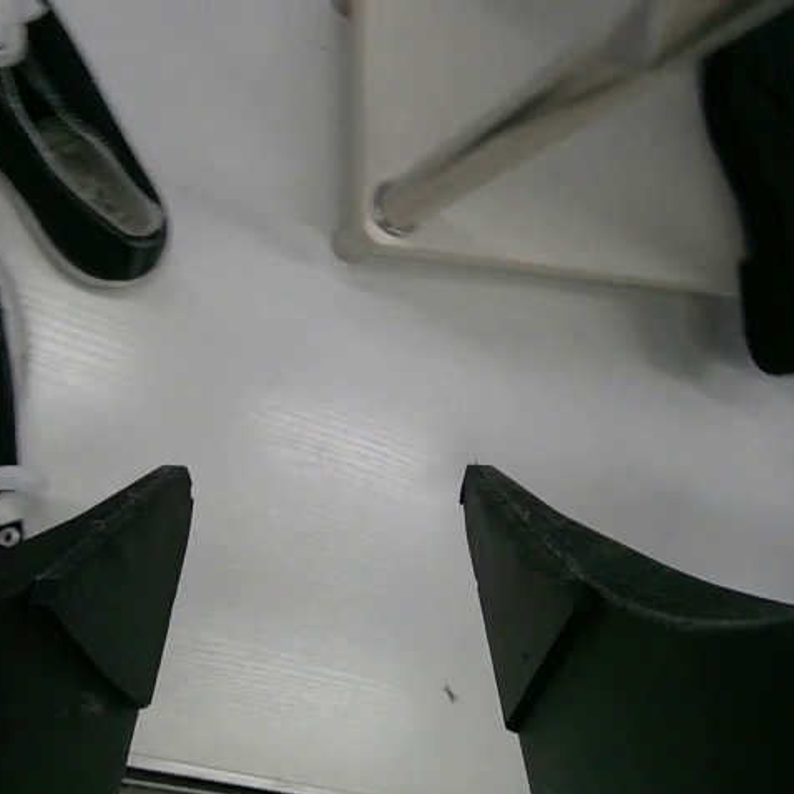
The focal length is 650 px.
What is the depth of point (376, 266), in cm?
41.1
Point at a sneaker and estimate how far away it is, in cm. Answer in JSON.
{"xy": [2, 67], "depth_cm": 25.4}
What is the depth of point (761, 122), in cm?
41.5
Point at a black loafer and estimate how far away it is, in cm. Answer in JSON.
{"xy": [791, 132], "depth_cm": 40.2}
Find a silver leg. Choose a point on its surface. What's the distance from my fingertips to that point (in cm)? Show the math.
Where the fingertips would meet: at (326, 478), depth ~ 14.9 cm
Silver leg: at (663, 32), depth ~ 18.3 cm
Ahead = object depth - fingertip depth = 18.3 - 14.9 = 3.4 cm
Right of the fingertips ~ 9.4 cm
Down from the fingertips ~ -12.3 cm
Total distance = sqrt(ahead**2 + right**2 + down**2) = sqrt(3.4**2 + 9.4**2 + (-12.3)**2) = 15.8 cm
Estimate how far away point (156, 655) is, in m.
0.123
